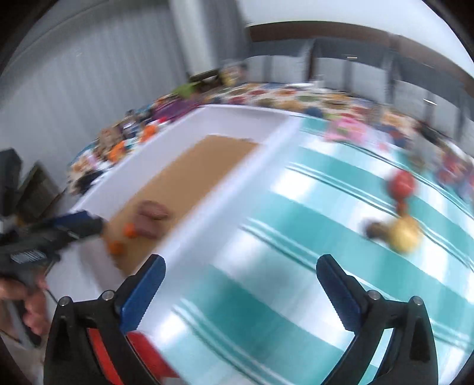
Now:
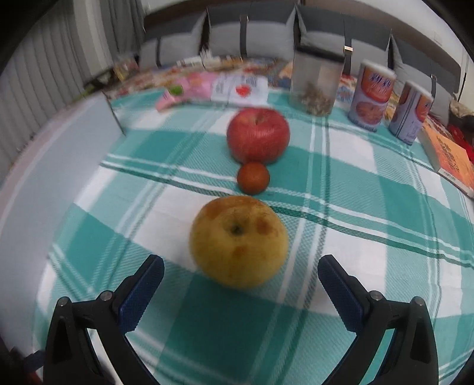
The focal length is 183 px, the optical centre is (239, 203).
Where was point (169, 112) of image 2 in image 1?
[333, 143]
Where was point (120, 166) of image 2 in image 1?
[318, 177]
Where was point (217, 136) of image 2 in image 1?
[376, 176]
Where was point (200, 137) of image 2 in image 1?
[368, 175]
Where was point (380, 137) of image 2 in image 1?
[449, 194]
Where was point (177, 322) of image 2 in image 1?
[379, 271]
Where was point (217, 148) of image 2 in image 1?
[379, 185]
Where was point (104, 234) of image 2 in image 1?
[325, 221]
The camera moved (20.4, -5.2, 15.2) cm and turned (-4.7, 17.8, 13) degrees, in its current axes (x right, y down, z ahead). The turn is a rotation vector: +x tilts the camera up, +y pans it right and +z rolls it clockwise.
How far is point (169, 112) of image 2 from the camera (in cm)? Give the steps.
In image 1: (333, 143)
Lens distortion: too large to triangulate
Estimated depth ≈ 30.0 cm
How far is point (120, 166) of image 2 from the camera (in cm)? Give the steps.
In image 1: (318, 177)
Lens distortion: too large to triangulate
Estimated depth ≈ 22.4 cm
